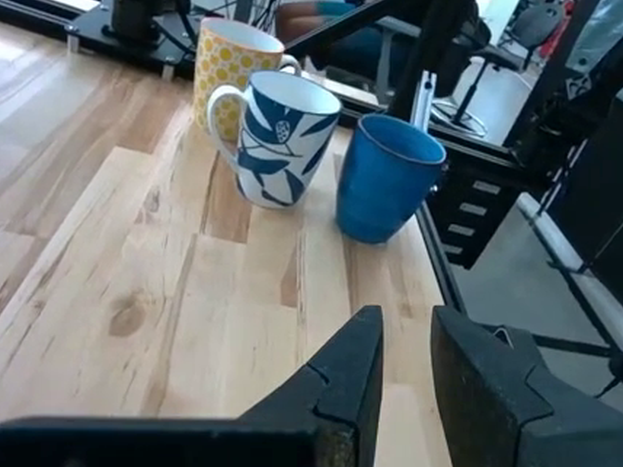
Q: If I stand where the camera is, which way do I move my hand to go from the blue mug located at (x=393, y=159) to the handle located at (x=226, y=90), right or left?
A: left
Q: Scanning the photo from top to bottom, which of the tan mug located at (x=239, y=51) or the blue mug located at (x=393, y=159) would you reach first?
A: the tan mug
Q: Which way should the wrist shift in the image, left or right, to go from hovering above the blue mug located at (x=393, y=159) to hovering above the handle?
A: left
